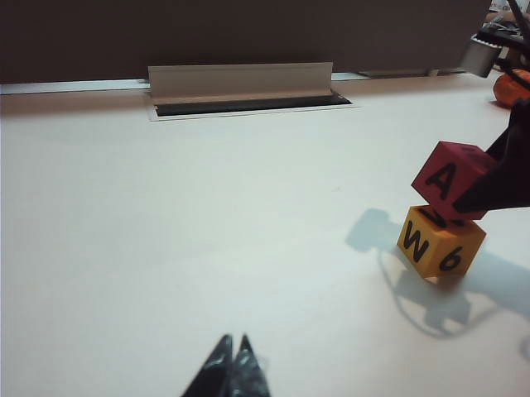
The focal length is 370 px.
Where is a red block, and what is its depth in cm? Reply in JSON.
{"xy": [453, 165], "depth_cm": 31.8}
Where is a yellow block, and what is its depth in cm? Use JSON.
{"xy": [440, 247], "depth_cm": 33.7}
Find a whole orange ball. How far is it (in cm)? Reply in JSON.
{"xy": [508, 90], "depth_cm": 77.3}
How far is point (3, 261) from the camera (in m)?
0.337
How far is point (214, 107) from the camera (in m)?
0.673
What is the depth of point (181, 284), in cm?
33.0
